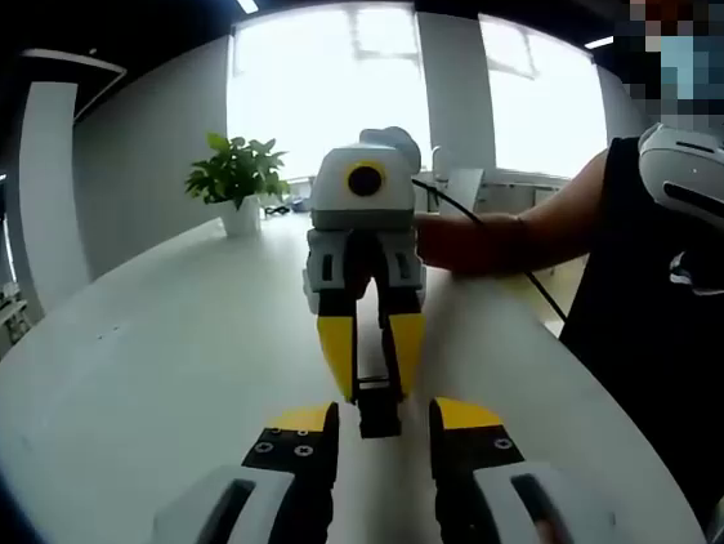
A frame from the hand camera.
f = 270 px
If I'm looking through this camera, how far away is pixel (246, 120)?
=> Approximately 1955 millimetres
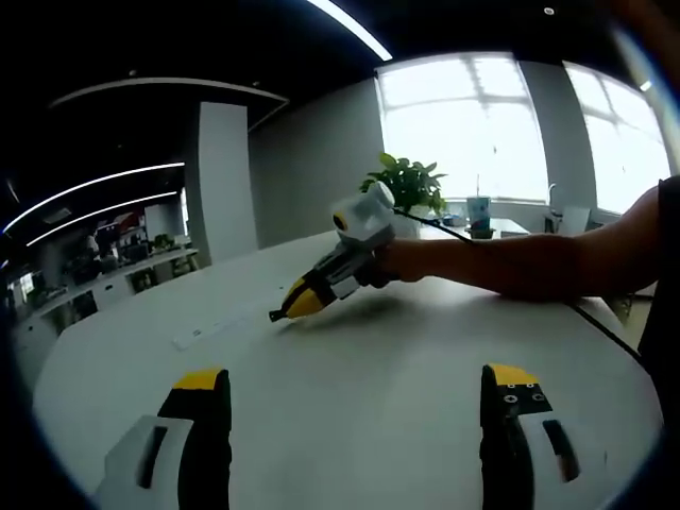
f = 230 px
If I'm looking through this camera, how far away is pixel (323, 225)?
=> Approximately 2863 millimetres
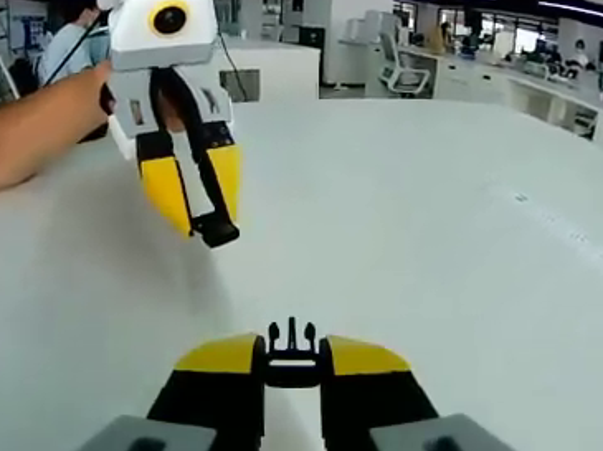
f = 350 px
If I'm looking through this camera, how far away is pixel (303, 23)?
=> Approximately 4508 millimetres
